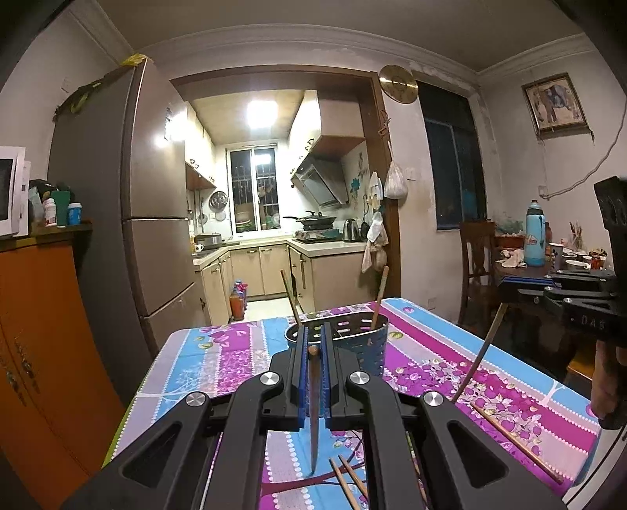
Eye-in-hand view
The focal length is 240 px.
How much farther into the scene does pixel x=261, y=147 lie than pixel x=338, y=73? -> About 2.04 metres.
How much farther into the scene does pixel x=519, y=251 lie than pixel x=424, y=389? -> About 0.72 metres.
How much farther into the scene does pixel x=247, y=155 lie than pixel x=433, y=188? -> About 1.76 metres.
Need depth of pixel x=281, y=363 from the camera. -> About 0.09 metres.
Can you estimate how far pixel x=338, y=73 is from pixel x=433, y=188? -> About 1.10 metres.
